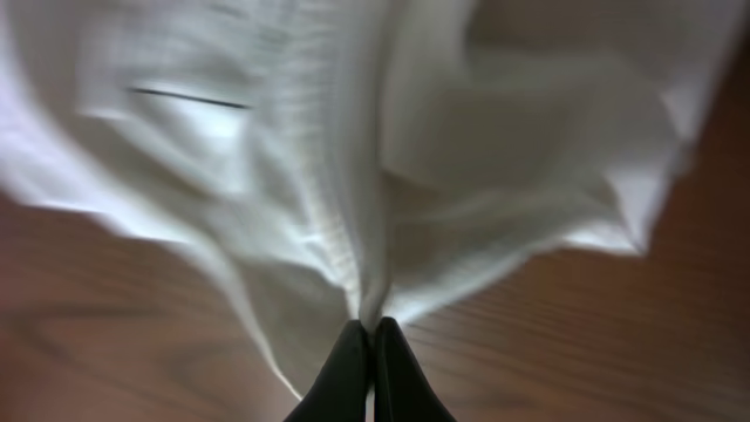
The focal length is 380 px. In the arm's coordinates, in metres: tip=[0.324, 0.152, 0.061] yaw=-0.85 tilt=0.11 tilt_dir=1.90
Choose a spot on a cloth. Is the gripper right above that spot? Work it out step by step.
Cloth: at (355, 147)
Going straight down, the gripper lands at: (389, 228)
Gap right in the image ≈ -0.014 m
Gap up in the image ≈ 0.035 m
Image right, in the arm's axes = (cos(yaw), sin(yaw)) = (cos(-0.85), sin(-0.85)) = (0.660, -0.751)
Image up, in the arm's axes = (-sin(yaw), cos(yaw)) = (0.751, 0.660)
Move = gap right × image right + gap up × image up = -0.014 × (0.660, -0.751) + 0.035 × (0.751, 0.660) = (0.017, 0.034) m
New position = tip + move = (0.324, 0.152) + (0.017, 0.034) = (0.341, 0.186) m
Distance to move = √(0.017² + 0.034²) = 0.038 m
Lined up (within 0.02 m)? 0.038 ≥ 0.02, so no
